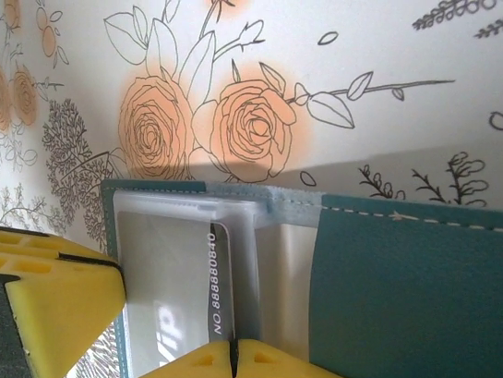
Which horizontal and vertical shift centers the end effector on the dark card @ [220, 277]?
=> Left: 0.3 cm, up: 2.1 cm
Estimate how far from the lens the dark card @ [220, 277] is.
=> Approximately 8.9 cm
